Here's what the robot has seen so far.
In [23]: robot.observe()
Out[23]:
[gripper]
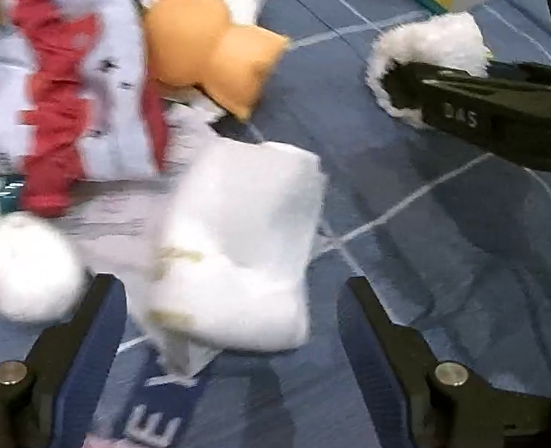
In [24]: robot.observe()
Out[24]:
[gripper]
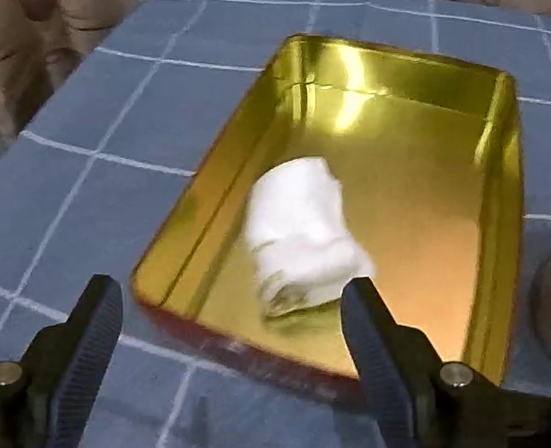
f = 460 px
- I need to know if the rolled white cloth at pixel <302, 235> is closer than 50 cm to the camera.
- yes
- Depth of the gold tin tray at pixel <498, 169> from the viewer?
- 28.5 cm.
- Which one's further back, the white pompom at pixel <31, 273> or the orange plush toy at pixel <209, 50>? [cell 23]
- The orange plush toy is more distant.
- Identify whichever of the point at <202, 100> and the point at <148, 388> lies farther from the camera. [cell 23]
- It's the point at <202, 100>.
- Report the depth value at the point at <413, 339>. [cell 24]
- Estimated at 9.0 cm.
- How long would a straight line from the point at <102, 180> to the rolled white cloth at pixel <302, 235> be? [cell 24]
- Best guess: 16.0 cm.
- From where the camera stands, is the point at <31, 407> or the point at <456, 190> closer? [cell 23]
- The point at <31, 407> is in front.
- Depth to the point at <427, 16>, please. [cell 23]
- The depth is 30.9 cm.
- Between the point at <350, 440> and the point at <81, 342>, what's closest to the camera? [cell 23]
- Should be the point at <81, 342>.
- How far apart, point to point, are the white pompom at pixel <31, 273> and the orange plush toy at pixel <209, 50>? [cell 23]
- Somewhere around 12.8 cm.
